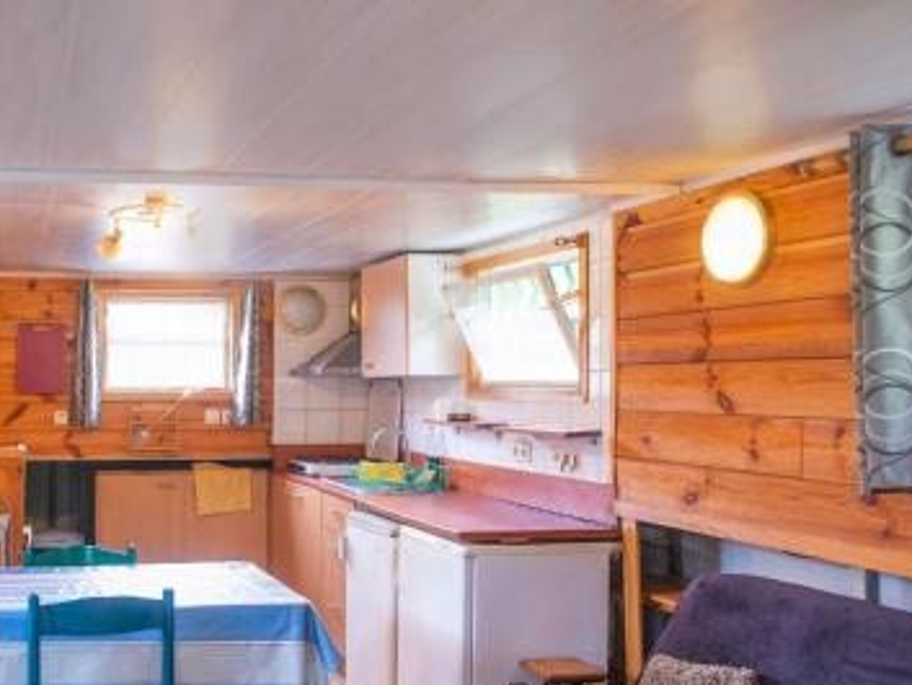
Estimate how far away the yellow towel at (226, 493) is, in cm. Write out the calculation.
Opposite edges: (194, 490), (252, 490)
True size: about 34.6 cm
Apparent size = 252 - 194 = 58 px
Focal length: about 1250 px
Distance from the camera = focal length * true size / apparent size = 1250 * 34.6 / 58 = 745.7 cm
